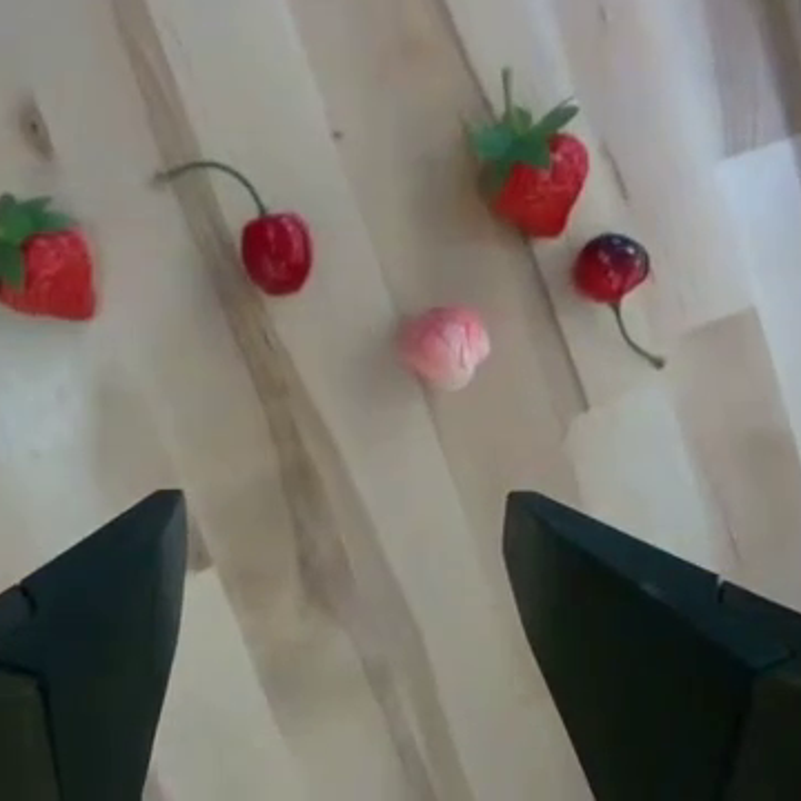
Does nudging the pale pink berry on its left side, as the camera sees it, move it farther or closer, relative to the red strawberry at 45,265?
Farther.

If you scanned the image starting at its right edge, which would you reach last, the pale pink berry or the red strawberry at 45,265?
The red strawberry.

